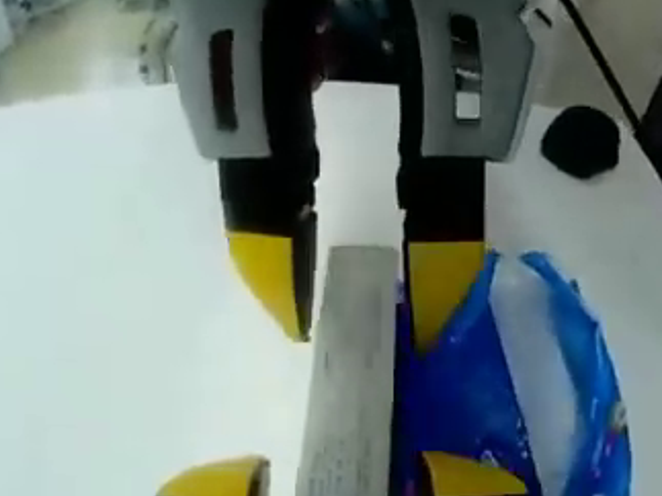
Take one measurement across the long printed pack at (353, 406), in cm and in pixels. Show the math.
Physical size ≈ 2.3 cm
Edges: (308, 403), (391, 409)
Apparent size = √((391 - 308)² + (409 - 403)²) = 83 px
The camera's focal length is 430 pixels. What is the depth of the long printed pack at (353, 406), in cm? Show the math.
Depth = focal length · physical size / apparent size = 430 · 2.3 / 83 = 11.9 cm
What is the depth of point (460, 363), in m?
0.143
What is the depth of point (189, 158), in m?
0.297
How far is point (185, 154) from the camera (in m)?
0.301
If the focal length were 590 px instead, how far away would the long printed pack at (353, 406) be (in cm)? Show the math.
Depth = focal length · physical size / apparent size = 590 · 2.3 / 83 = 16.3 cm
